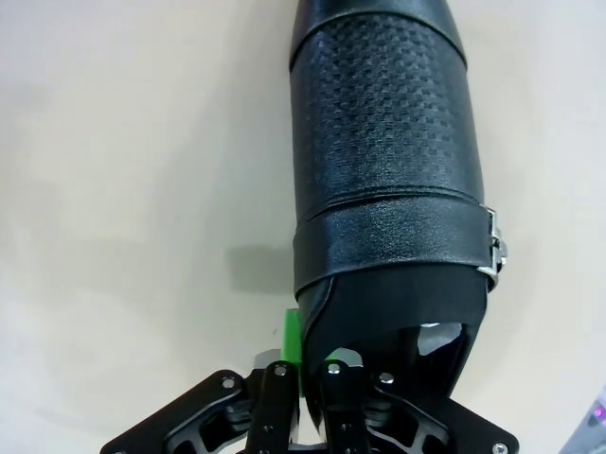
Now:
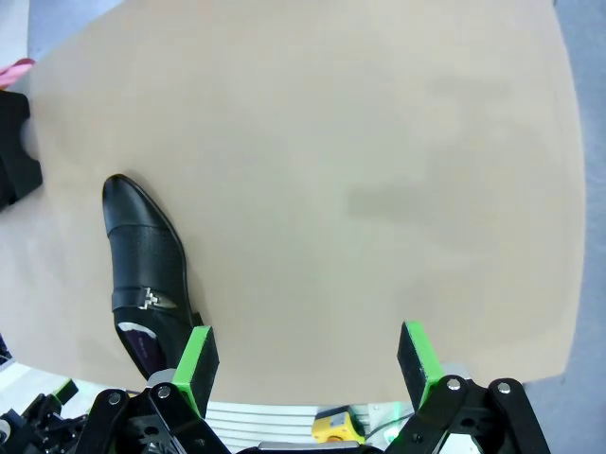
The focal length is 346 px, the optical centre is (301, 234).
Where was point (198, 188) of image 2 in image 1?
[185, 356]
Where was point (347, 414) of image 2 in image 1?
out of view
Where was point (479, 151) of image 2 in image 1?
[565, 342]
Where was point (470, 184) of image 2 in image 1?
[541, 373]
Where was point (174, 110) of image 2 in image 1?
[145, 220]
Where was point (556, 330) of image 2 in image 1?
out of view
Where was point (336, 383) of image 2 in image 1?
out of view
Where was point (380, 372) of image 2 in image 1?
out of view
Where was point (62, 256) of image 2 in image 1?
out of view
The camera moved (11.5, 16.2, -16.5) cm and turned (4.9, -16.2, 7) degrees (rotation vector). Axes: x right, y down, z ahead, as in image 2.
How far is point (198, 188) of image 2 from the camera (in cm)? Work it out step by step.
Same point in image 1: (185, 356)
Lens distortion: too large to triangulate
Depth by eye ~ 38.7 cm
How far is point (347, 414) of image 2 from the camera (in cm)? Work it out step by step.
Same point in image 1: out of view, so can't triangulate
Depth by eye ~ 56.2 cm
